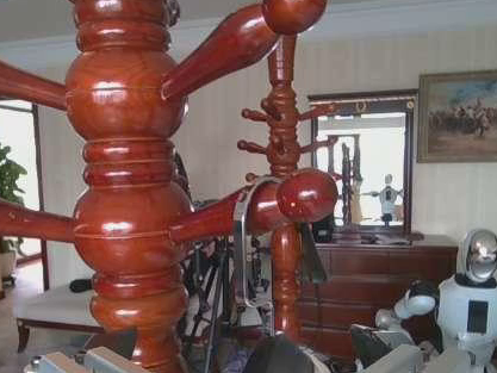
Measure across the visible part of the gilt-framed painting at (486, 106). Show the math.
Actual span ≈ 59.3 cm
Edges: (486, 72), (486, 161)
Span in pixels = 161 - 72 = 89 px
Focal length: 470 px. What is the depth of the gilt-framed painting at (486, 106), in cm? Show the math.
Distance from the camera = focal length * actual span / span in pixels = 470 * 59.3 / 89 = 313.2 cm
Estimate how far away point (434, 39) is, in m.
3.182
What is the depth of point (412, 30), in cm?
321.0
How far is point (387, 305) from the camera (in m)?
3.039
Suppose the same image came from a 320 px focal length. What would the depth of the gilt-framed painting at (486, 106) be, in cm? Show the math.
Distance from the camera = focal length * actual span / span in pixels = 320 * 59.3 / 89 = 213.2 cm
